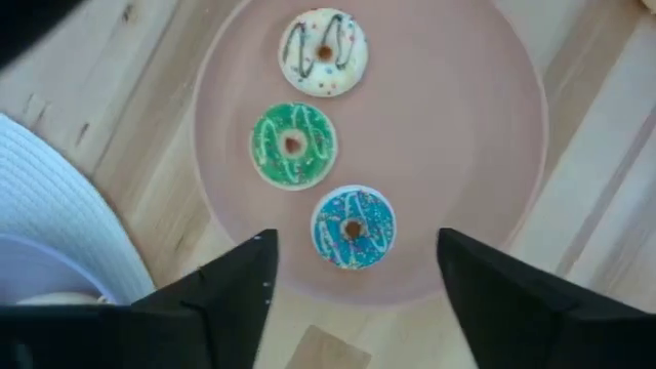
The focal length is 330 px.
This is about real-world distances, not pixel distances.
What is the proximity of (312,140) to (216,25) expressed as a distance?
0.095 m

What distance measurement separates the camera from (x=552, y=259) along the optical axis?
0.215 metres

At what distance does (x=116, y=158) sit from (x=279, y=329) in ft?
0.488

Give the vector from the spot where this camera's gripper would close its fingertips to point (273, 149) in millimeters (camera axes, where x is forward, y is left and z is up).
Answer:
(75, 42, 41)

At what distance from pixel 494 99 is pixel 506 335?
0.157 m

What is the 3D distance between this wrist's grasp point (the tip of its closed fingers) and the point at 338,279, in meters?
0.092

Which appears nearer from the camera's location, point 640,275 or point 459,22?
point 459,22

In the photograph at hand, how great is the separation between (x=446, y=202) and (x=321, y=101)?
97mm

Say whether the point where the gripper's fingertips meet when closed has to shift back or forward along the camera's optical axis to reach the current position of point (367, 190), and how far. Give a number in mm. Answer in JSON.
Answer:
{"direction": "forward", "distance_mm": 81}

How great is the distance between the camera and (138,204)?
207mm

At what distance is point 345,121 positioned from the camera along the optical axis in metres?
0.199

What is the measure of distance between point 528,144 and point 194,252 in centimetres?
21.0

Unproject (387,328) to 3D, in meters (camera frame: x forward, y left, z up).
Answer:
(0.216, -0.038, -0.092)

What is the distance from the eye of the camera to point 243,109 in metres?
0.194

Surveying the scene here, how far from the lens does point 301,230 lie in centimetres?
20.2

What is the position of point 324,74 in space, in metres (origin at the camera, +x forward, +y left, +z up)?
(0.180, 0.003, 0.062)

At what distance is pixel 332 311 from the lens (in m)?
0.214

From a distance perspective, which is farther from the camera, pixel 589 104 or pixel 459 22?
pixel 589 104

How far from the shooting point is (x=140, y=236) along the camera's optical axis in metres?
0.208

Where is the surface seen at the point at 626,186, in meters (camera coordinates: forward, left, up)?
(0.213, -0.192, 0.001)

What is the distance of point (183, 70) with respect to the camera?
0.661 ft

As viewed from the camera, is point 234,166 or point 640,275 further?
point 640,275

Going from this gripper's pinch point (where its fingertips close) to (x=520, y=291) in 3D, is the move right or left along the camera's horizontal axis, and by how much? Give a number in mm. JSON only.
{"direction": "right", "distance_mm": 28}

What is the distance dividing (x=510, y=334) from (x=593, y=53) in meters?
0.219

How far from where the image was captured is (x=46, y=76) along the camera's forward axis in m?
0.200
